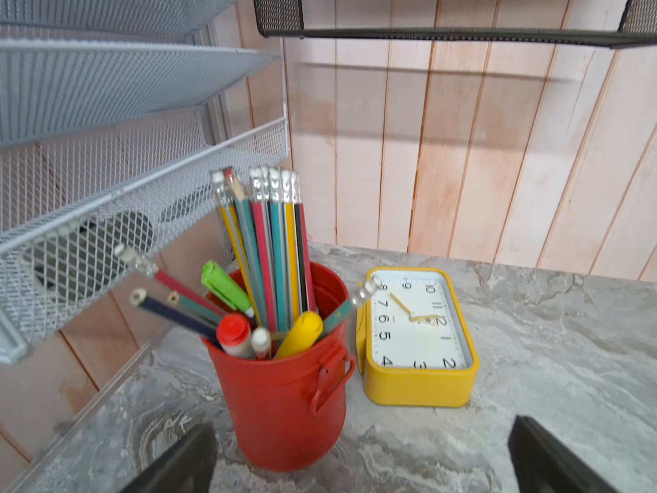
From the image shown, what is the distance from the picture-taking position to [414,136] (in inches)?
15.62

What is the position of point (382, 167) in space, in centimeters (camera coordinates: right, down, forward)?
(7.6, -10.1, 41.9)

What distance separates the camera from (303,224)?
20.6cm

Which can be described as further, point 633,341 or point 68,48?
point 633,341

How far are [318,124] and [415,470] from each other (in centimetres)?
37.6

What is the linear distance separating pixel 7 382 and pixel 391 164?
0.42 metres

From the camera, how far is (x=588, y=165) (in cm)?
35.8

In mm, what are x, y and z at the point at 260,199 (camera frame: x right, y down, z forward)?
(-37, -25, 182)

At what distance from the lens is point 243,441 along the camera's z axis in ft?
0.71

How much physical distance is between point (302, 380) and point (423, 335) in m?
0.14

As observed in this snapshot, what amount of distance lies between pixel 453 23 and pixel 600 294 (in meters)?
0.36

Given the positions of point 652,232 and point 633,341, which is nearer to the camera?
point 633,341

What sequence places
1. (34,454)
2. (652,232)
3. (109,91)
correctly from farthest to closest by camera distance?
(652,232)
(34,454)
(109,91)

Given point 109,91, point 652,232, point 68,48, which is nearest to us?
point 68,48

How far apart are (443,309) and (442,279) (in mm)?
45

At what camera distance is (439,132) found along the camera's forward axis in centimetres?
38.7

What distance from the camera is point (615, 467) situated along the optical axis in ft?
0.66

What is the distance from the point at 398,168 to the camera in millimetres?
415

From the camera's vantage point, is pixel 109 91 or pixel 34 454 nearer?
pixel 109 91

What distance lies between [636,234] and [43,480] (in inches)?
26.04

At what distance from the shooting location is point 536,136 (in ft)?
1.19

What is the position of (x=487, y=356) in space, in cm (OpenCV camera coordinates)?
(16.4, 10.5, 29.2)

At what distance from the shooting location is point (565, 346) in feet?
0.96
